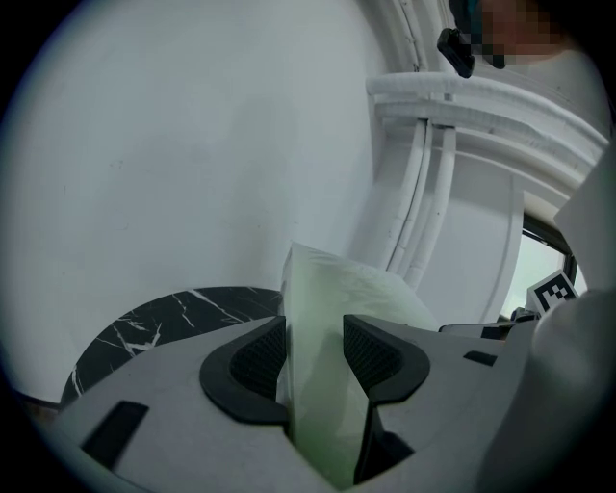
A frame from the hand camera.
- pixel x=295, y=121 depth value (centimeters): 40.6
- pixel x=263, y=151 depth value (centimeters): 37.8
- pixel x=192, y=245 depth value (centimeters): 32.3
